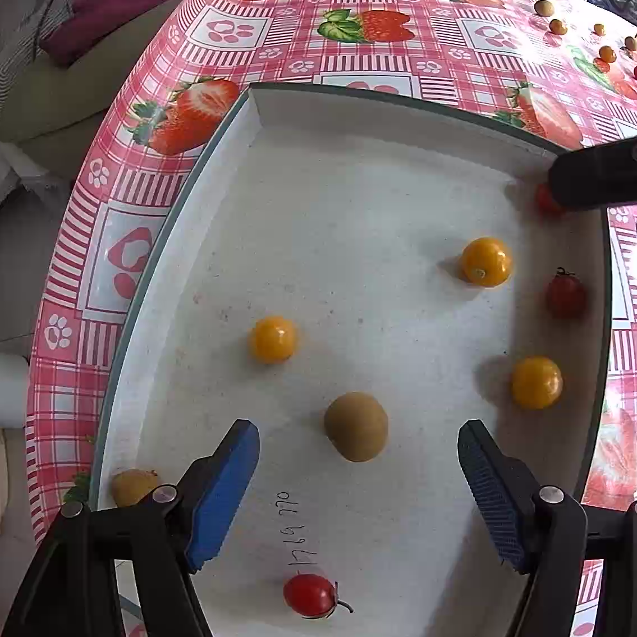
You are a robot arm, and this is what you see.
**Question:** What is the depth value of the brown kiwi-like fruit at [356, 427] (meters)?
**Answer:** around 0.138 m

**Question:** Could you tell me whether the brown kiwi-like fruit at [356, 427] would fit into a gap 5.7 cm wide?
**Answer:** yes

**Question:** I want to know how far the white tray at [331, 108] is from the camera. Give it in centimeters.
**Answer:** around 16.9 cm

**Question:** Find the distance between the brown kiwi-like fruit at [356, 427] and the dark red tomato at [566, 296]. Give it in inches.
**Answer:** around 4.7 in

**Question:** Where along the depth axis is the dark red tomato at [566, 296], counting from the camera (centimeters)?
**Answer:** around 15.0 cm

